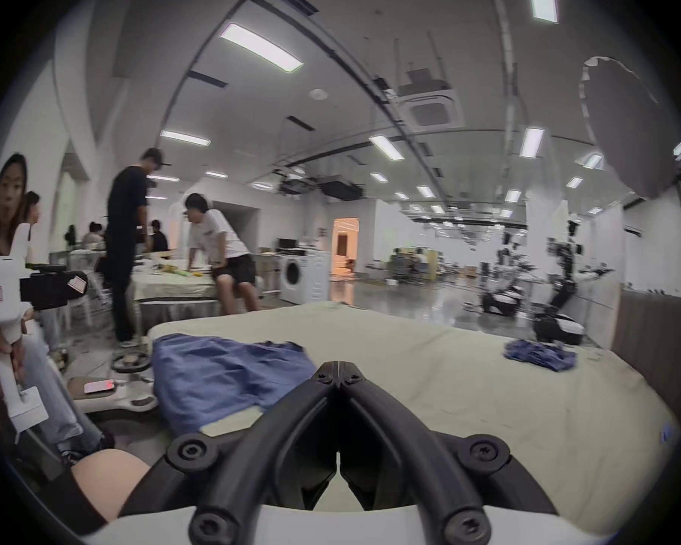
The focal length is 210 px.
The spot at pixel (393,139) lies at roughly 4.36 m from the camera.
The spot at pixel (220,242) sits 1.66 m from the camera.
Depth-wise, of the spot at pixel (393,297) and the spot at pixel (181,295), the nearer is the spot at pixel (181,295).
